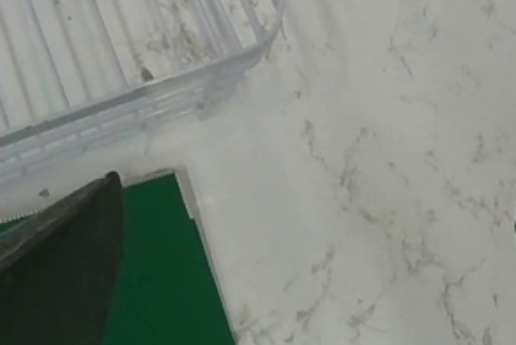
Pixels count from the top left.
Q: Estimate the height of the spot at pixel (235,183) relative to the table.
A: About 0.0 centimetres.
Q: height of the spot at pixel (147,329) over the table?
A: About 1.6 centimetres.
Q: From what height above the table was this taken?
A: About 36.1 centimetres.
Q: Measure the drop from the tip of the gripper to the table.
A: About 21.6 centimetres.
